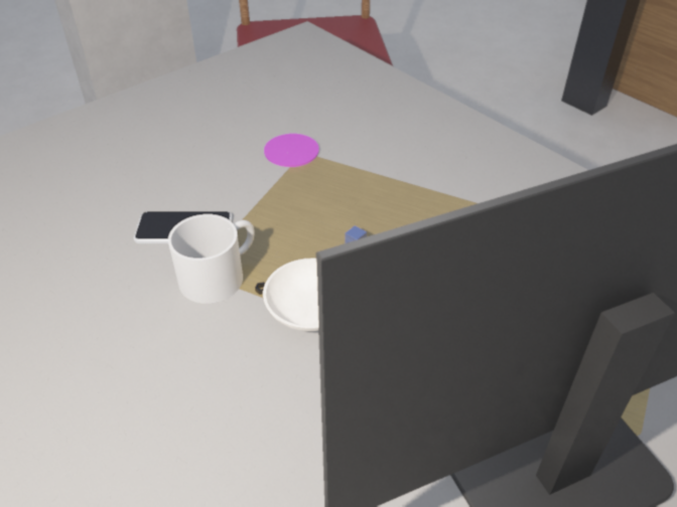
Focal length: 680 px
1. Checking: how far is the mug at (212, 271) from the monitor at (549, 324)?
19.5 in
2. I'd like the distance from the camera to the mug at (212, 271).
35.4 in
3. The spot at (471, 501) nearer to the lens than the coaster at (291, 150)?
yep
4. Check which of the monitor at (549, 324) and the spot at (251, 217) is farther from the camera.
the spot at (251, 217)
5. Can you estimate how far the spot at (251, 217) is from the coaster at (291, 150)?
7.3 in
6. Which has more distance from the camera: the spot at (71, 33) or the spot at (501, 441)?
the spot at (71, 33)
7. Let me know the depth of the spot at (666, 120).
100.6 in
